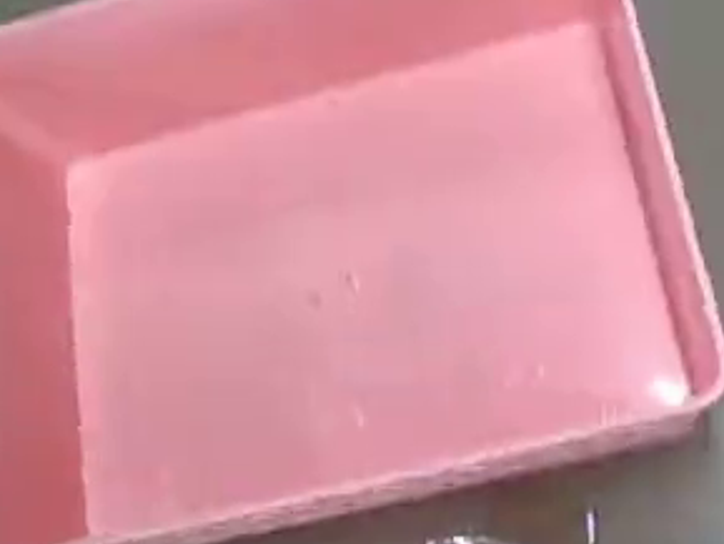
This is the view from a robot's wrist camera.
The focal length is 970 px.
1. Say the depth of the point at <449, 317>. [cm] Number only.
47.0
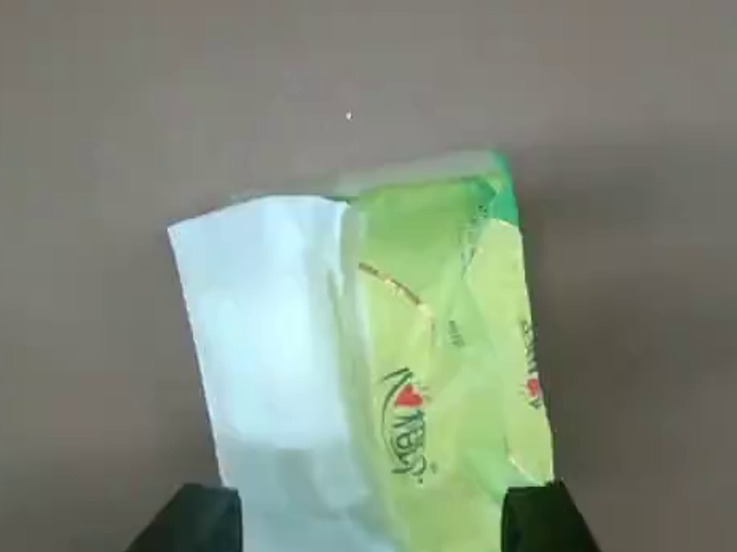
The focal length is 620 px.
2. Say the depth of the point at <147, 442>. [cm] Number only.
25.3
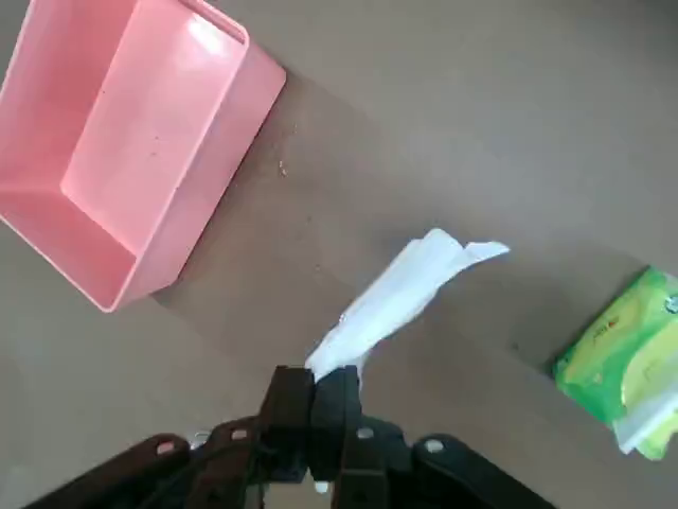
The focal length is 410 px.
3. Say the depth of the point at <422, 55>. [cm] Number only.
40.4
